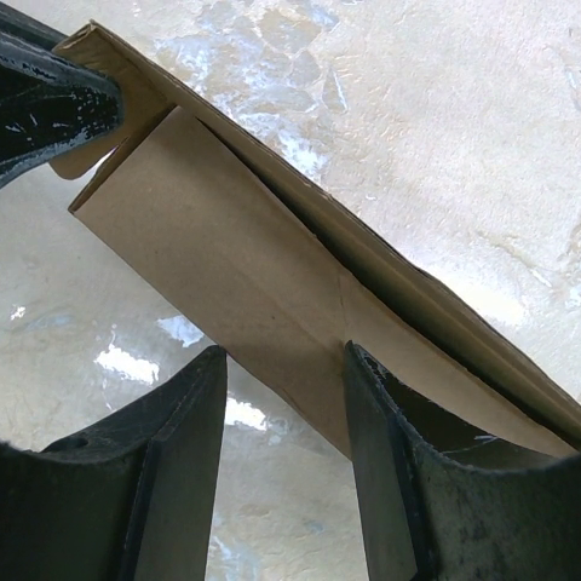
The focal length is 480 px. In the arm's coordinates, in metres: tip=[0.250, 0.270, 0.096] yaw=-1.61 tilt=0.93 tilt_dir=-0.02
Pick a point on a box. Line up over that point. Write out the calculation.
Box: pixel (259, 257)
Where the gripper would land: (284, 355)
Offset right in the picture ≈ -0.008 m
Offset up in the picture ≈ 0.031 m
Picture right, in the arm's axes = (cos(yaw), sin(yaw)) = (cos(-1.61), sin(-1.61)) = (-0.039, -0.999)
Picture up, in the arm's axes = (-sin(yaw), cos(yaw)) = (0.999, -0.039)
Move = offset right × picture right + offset up × picture up = -0.008 × (-0.039, -0.999) + 0.031 × (0.999, -0.039) = (0.031, 0.007) m
Goal = tip + move = (0.250, 0.270) + (0.031, 0.007) = (0.281, 0.277) m
Distance to move = √(0.031² + 0.007²) = 0.032 m
Lined up before moving (within 0.02 m)? 0.032 ≥ 0.02, so no
